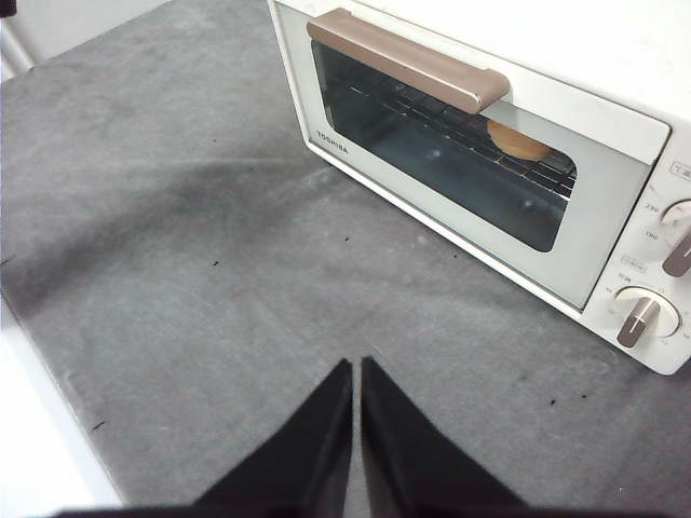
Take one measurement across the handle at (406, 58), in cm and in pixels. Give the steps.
Real size ≈ 2.4 cm
Endpoints: (398, 80), (414, 42)
Apparent size = √((414 - 398)² + (80 - 42)²) = 41 px
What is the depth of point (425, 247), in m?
0.429
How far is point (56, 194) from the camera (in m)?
0.524
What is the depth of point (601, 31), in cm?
24.1
